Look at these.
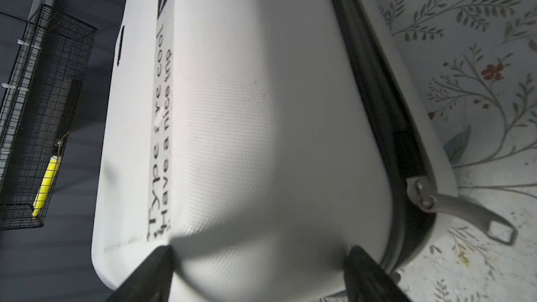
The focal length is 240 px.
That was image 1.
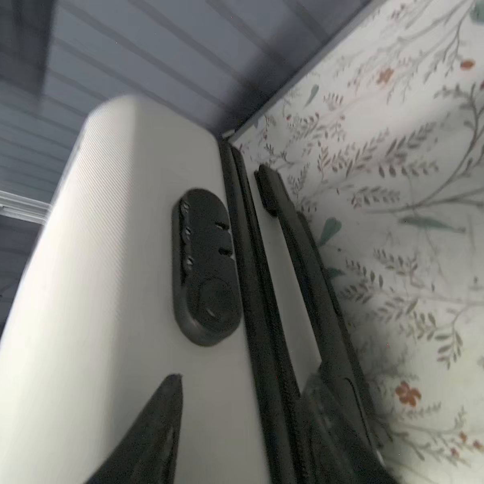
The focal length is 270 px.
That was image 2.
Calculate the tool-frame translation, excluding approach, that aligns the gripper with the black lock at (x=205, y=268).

left 17 millimetres / up 12 millimetres

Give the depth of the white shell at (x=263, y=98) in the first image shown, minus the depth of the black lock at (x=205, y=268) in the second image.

-45 millimetres

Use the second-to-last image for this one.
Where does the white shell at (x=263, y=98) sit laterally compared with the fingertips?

right 3 millimetres

